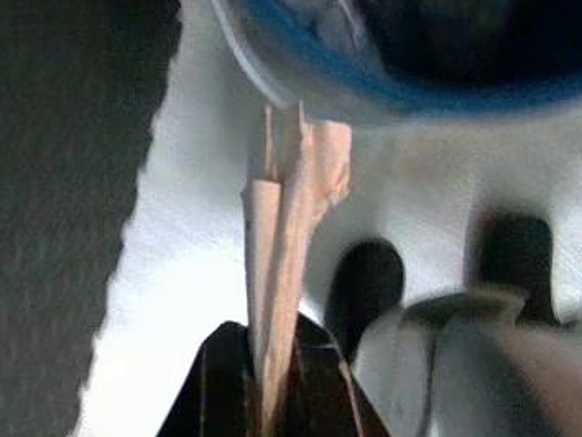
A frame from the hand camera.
camera-to-spot at pixel (184, 299) distance (mm):
640
Euclidean distance the spot at pixel (184, 299) to the spot at pixel (370, 196) (mm):
201
the spot at pixel (370, 196) depth value (mm):
632
the spot at pixel (257, 5) camera range (mm):
337
